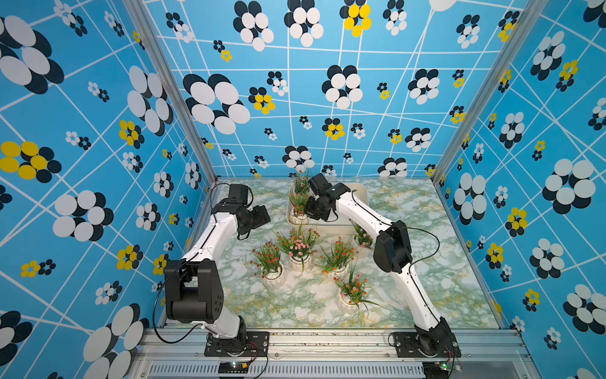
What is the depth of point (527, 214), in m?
0.747
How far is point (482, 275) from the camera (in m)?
0.939
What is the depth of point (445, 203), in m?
1.180
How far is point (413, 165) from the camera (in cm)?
121.4
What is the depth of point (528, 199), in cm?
73.8
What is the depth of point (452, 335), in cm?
76.5
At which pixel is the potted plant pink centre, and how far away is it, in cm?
(298, 245), 80.8 cm
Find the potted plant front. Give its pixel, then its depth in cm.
(353, 292), 70.7 cm
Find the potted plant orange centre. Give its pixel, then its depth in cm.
(336, 261), 82.0 cm
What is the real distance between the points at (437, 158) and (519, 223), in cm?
49.4
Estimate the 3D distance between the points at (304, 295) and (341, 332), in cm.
17.3
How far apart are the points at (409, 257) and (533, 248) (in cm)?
42.1
